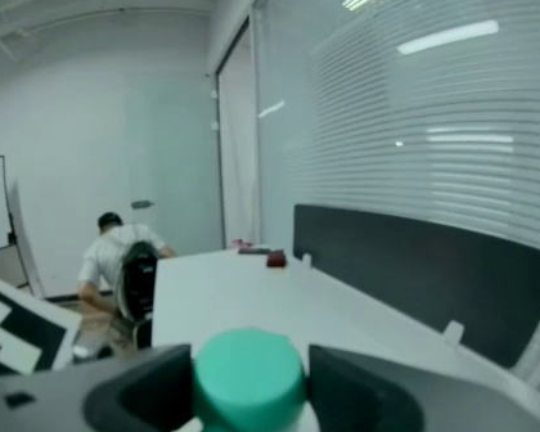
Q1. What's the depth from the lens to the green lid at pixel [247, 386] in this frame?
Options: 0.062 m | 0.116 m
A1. 0.062 m

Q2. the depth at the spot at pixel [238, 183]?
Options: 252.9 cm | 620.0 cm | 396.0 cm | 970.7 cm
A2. 252.9 cm

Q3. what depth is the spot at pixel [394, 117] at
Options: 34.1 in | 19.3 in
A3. 19.3 in

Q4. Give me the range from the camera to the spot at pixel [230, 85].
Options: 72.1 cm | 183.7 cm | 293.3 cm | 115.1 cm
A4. 183.7 cm

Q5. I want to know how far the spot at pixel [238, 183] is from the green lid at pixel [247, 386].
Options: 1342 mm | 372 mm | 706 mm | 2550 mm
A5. 2550 mm

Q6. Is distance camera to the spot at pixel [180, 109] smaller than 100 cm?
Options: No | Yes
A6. No

